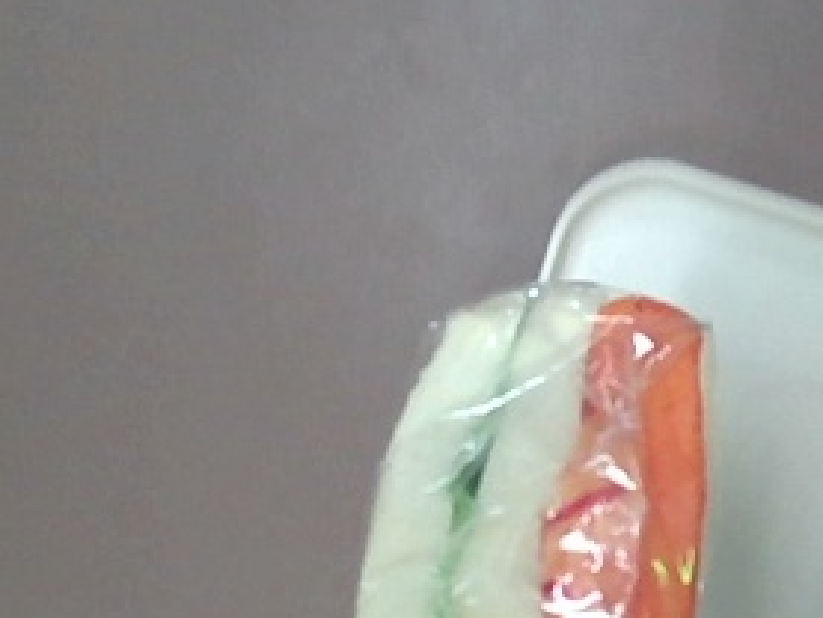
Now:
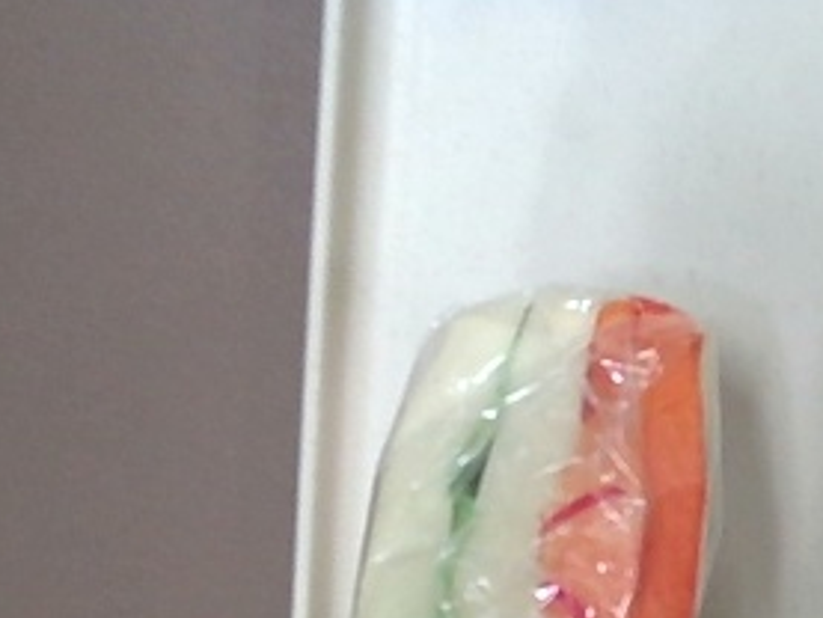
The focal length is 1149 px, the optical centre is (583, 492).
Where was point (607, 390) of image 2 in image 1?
moved
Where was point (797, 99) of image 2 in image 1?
[763, 455]
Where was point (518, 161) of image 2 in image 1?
hidden
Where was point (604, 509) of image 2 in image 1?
moved
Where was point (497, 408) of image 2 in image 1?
moved
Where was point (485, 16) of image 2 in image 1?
hidden
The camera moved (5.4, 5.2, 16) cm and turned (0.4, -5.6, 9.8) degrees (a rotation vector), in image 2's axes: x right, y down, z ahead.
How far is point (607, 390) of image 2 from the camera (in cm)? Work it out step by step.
Match in image 1: it moved, so can't triangulate
Depth by eye ~ 17.2 cm
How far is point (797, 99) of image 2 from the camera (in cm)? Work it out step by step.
Match in image 1: (763, 455)
Lens distortion: small
Without the rotation = (763, 455) rotated by (-0.4, 5.6, -9.8) degrees = (871, 422)
Shift in y = 422 - 99 = 323 px
Pixels from centre = 422 - 492 = -70 px
Depth = (focal length * move down - pixels from centre * move ahead) / shift = (1149 * 5.2 - (-70) * 16) / 323 = (5974.8 - (-1120)) / 323 = 7094.8 / 323 = 22.0 cm
